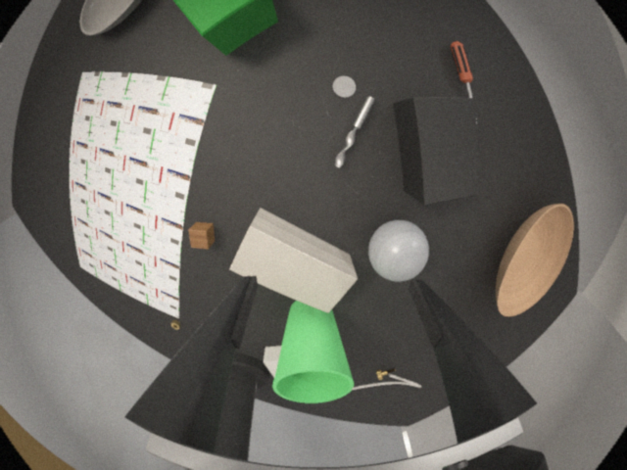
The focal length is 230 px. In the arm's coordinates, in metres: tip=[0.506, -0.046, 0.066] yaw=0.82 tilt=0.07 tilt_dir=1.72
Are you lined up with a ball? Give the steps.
Ball: pixel (398, 251)
Spot straight below the gripper: (319, 198)
Offset right in the picture ≈ 0.061 m
Offset up in the picture ≈ -0.026 m
Picture right, in the arm's axes = (cos(yaw), sin(yaw)) = (cos(0.82), sin(0.82)) = (0.682, 0.731)
Picture up, in the arm's axes = (-sin(yaw), cos(yaw)) = (-0.731, 0.682)
Move = offset right · picture right + offset up · picture up = 0.061 · (0.682, 0.731) + (-0.026) · (-0.731, 0.682) = (0.061, 0.027) m
Target = tip + move = (0.506, -0.046) + (0.061, 0.027) = (0.567, -0.019) m
Distance to move = √(0.061² + 0.027²) = 0.067 m
Lined up (within 0.02 m)? 0.067 ≥ 0.02, so no
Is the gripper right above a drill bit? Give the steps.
Drill bit: pixel (357, 125)
Spot straight below the gripper: (319, 198)
Offset right in the picture ≈ 0.029 m
Offset up in the picture ≈ 0.068 m
Picture right, in the arm's axes = (cos(yaw), sin(yaw)) = (cos(0.82), sin(0.82)) = (0.682, 0.731)
Picture up, in the arm's axes = (-sin(yaw), cos(yaw)) = (-0.731, 0.682)
Move = offset right · picture right + offset up · picture up = 0.029 · (0.682, 0.731) + 0.068 · (-0.731, 0.682) = (-0.030, 0.068) m
Target = tip + move = (0.506, -0.046) + (-0.030, 0.068) = (0.476, 0.022) m
Distance to move = √((-0.030)² + 0.068²) = 0.074 m
Lined up (within 0.02 m)? 0.074 ≥ 0.02, so no
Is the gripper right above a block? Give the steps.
Block: pixel (294, 262)
Spot straight below the gripper: (319, 198)
Offset right in the picture ≈ -0.021 m
Offset up in the picture ≈ -0.042 m
Picture right, in the arm's axes = (cos(yaw), sin(yaw)) = (cos(0.82), sin(0.82)) = (0.682, 0.731)
Picture up, in the arm's axes = (-sin(yaw), cos(yaw)) = (-0.731, 0.682)
Move = offset right · picture right + offset up · picture up = -0.021 · (0.682, 0.731) + (-0.042) · (-0.731, 0.682) = (0.016, -0.044) m
Target = tip + move = (0.506, -0.046) + (0.016, -0.044) = (0.522, -0.090) m
Distance to move = √(0.016² + (-0.044)²) = 0.047 m
Lined up (within 0.02 m)? 0.047 ≥ 0.02, so no
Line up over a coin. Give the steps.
Coin: pixel (344, 86)
Spot straight below the gripper: (319, 198)
Offset right in the picture ≈ 0.017 m
Offset up in the picture ≈ 0.102 m
Picture right, in the arm's axes = (cos(yaw), sin(yaw)) = (cos(0.82), sin(0.82)) = (0.682, 0.731)
Picture up, in the arm's axes = (-sin(yaw), cos(yaw)) = (-0.731, 0.682)
Move = offset right · picture right + offset up · picture up = 0.017 · (0.682, 0.731) + 0.102 · (-0.731, 0.682) = (-0.063, 0.082) m
Target = tip + move = (0.506, -0.046) + (-0.063, 0.082) = (0.443, 0.036) m
Distance to move = √((-0.063)² + 0.082²) = 0.103 m
Already lined up (within 0.02 m)? 0.103 ≥ 0.02, so no
